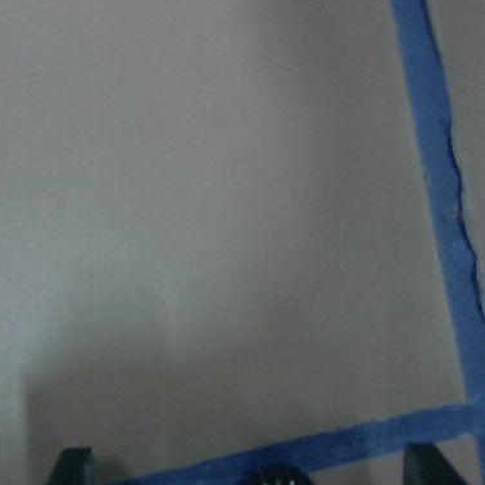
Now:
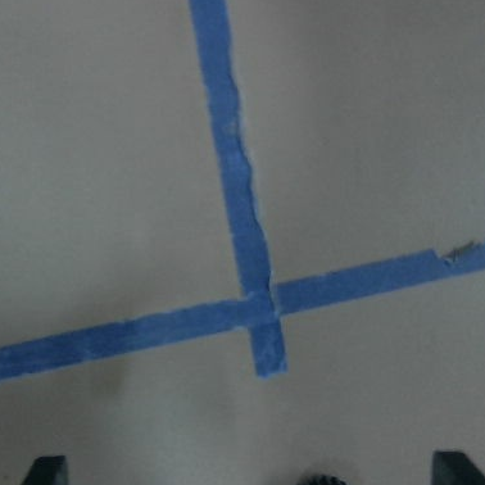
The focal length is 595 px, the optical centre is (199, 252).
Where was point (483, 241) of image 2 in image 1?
out of view
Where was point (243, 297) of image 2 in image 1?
[468, 400]
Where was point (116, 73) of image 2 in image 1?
[329, 159]
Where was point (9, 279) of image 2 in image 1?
[211, 386]
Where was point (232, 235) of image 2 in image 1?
[456, 331]
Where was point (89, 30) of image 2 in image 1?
[300, 114]
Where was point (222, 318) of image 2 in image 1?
[445, 425]
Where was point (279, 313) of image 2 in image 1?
out of view
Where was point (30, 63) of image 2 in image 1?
[237, 152]
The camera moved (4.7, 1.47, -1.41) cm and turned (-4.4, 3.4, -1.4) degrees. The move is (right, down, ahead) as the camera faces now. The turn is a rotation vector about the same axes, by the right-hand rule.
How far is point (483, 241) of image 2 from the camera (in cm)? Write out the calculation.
In image 1: out of view, so can't triangulate
Estimated depth ≈ 18.0 cm
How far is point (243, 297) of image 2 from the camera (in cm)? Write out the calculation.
In image 1: (468, 400)
Lens distortion: small
Corrected for the turn = (468, 400) rotated by (4.4, -3.4, 1.4) degrees = (420, 355)
Parallax in x = 420 − 243 = 177 px
Pixels from centre = 420 − 199 = 221 px
Depth = (focal length × move right − pixels from centre × move ahead) ÷ parallax = (595 × 4.7 − 221 × (-1.41)) ÷ 177 = (2796.5 − (-311.61)) ÷ 177 = 3108.11 ÷ 177 = 17.6 cm
